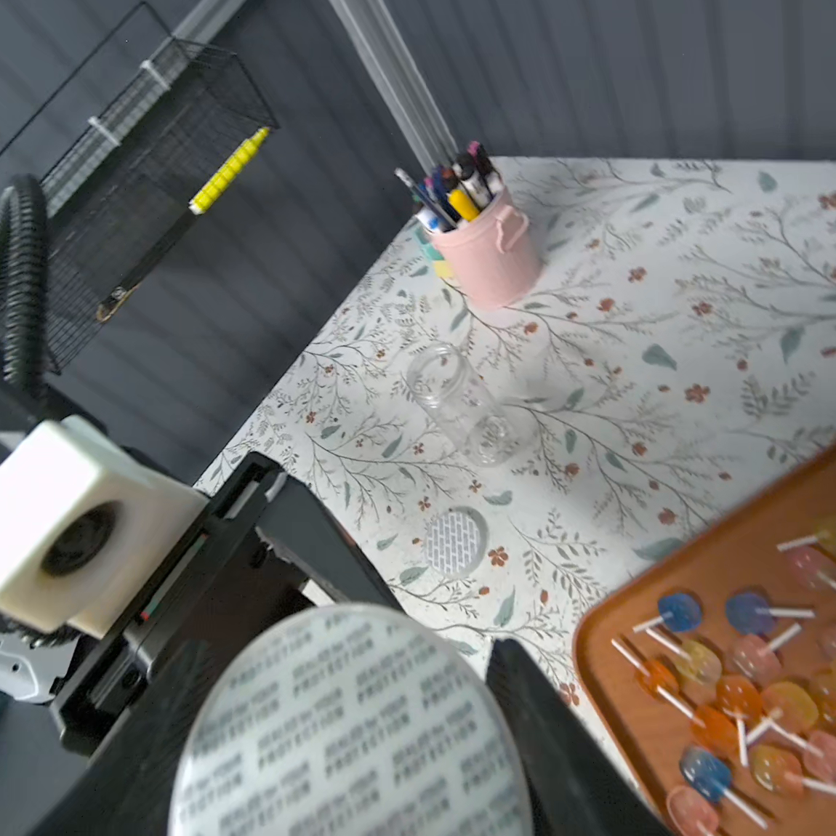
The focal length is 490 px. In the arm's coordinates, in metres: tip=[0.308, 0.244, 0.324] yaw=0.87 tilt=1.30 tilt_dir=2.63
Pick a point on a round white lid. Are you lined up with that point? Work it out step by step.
Round white lid: at (347, 734)
Where the gripper would land if lowered vertically: (360, 670)
Gap right in the image ≈ 0.010 m (measured in the arm's xy plane; from this camera angle, the point appears left of the landing spot)
Gap up in the image ≈ -0.014 m
Image right, in the arm's axes = (cos(yaw), sin(yaw)) = (cos(0.87), sin(0.87)) = (0.645, 0.764)
Image up, in the arm's axes = (-sin(yaw), cos(yaw)) = (-0.764, 0.645)
Move = gap right × image right + gap up × image up = 0.010 × (0.645, 0.764) + (-0.014) × (-0.764, 0.645) = (0.017, -0.001) m
Goal = tip + move = (0.308, 0.244) + (0.017, -0.001) = (0.325, 0.243) m
Length of the move = √(0.017² + (-0.001)²) = 0.017 m
Lined up (within 0.02 m)? 0.017 < 0.02, so yes
